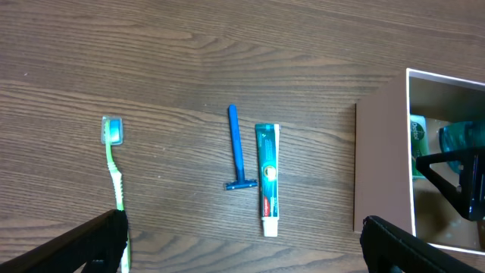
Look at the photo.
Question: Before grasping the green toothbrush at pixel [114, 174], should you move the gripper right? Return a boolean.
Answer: false

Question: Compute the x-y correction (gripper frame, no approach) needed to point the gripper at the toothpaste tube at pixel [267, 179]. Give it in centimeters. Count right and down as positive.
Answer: +3.1, +11.1

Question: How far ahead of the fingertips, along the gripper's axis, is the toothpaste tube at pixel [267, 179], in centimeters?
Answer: 18.3

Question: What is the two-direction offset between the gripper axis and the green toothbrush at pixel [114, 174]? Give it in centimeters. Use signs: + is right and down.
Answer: -15.6, +10.0

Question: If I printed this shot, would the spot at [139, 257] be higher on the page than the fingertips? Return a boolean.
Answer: false

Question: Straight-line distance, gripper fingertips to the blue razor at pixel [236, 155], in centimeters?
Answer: 22.3

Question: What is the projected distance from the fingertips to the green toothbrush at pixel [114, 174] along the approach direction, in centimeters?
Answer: 17.6

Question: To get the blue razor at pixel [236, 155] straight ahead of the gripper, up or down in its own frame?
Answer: down

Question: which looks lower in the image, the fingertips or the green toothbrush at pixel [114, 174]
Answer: the fingertips

